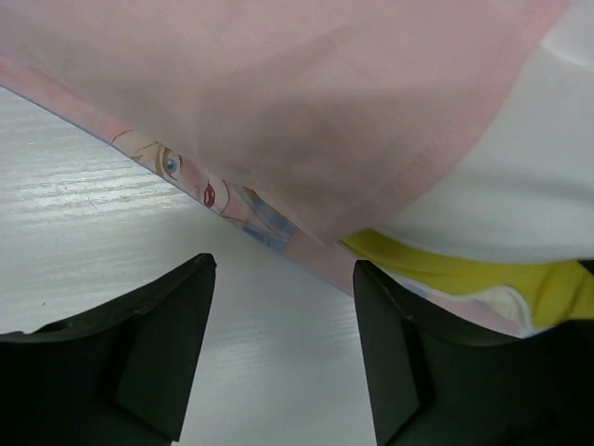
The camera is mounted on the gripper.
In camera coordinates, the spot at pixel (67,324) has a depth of 8.0 cm.
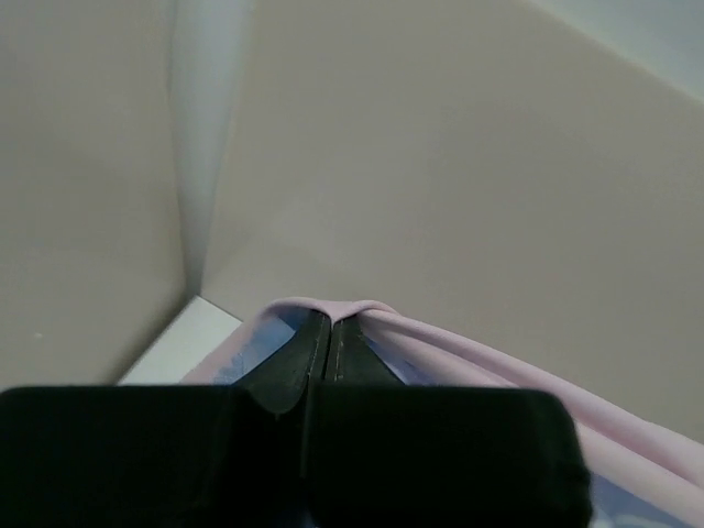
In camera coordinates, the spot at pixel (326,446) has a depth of 3.3 cm.
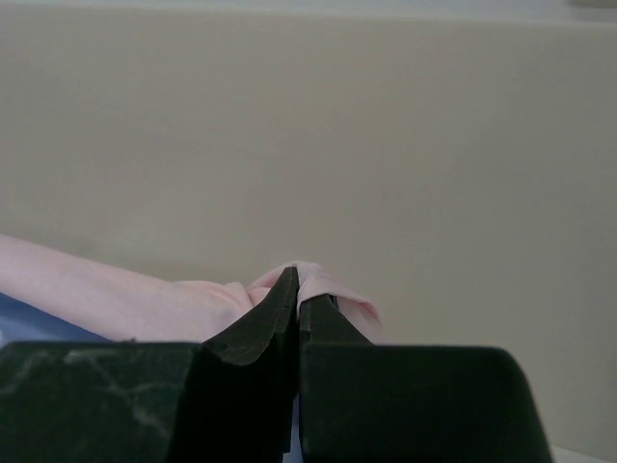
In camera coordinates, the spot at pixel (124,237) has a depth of 51.6 cm.
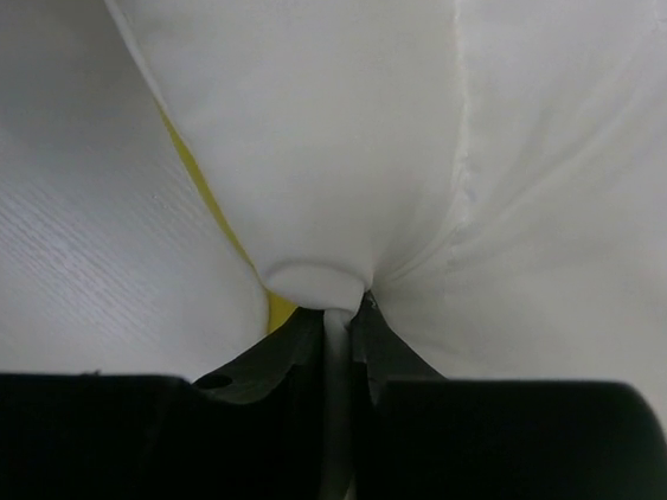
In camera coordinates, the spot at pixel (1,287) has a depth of 19.6 cm.
